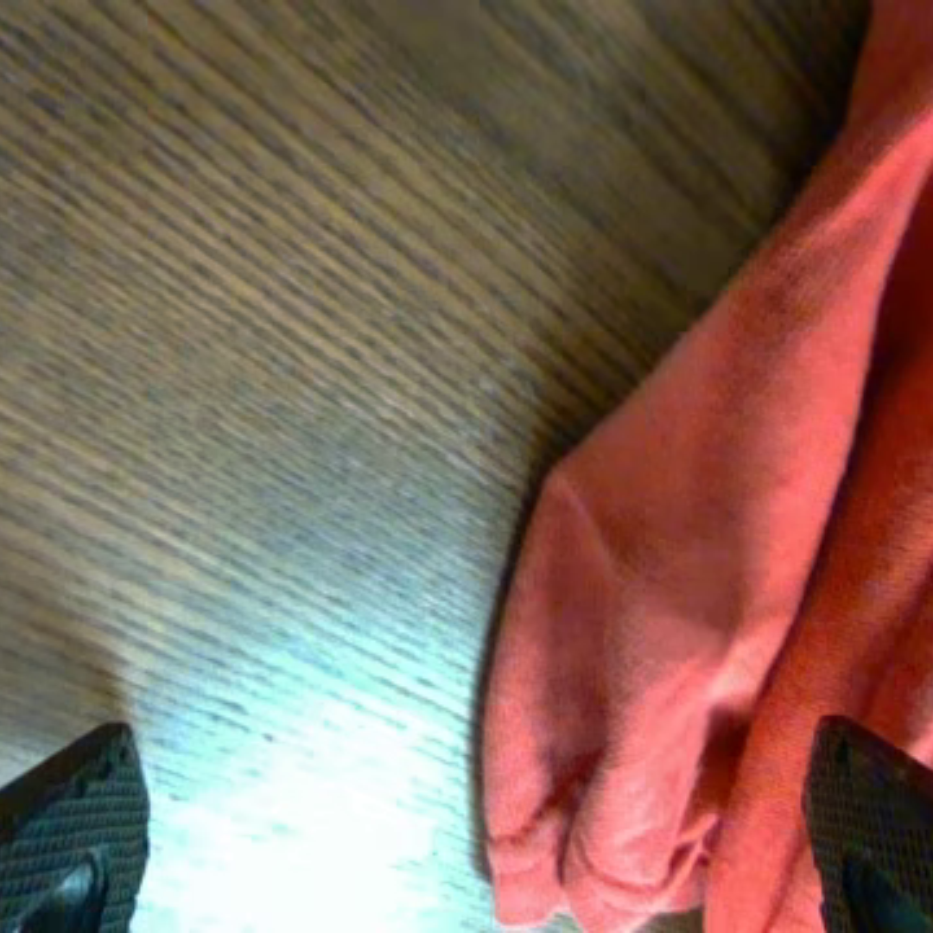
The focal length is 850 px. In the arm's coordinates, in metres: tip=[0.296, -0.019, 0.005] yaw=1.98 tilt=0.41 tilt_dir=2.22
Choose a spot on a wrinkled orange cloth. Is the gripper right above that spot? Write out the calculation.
Wrinkled orange cloth: pixel (926, 517)
Where the gripper would land: (416, 671)
Error right in the image ≈ 0.050 m
Error up in the image ≈ 0.027 m
Image right, in the arm's axes = (cos(yaw), sin(yaw)) = (cos(1.98), sin(1.98)) = (-0.398, 0.917)
Image up, in the arm's axes = (-sin(yaw), cos(yaw)) = (-0.917, -0.398)
Move = error right × image right + error up × image up = 0.050 × (-0.398, 0.917) + 0.027 × (-0.917, -0.398) = (-0.045, 0.035) m
Target = tip + move = (0.296, -0.019) + (-0.045, 0.035) = (0.251, 0.016) m
Length of the move = √((-0.045)² + 0.035²) = 0.057 m
Lined up (within 0.02 m)? 0.057 ≥ 0.02, so no
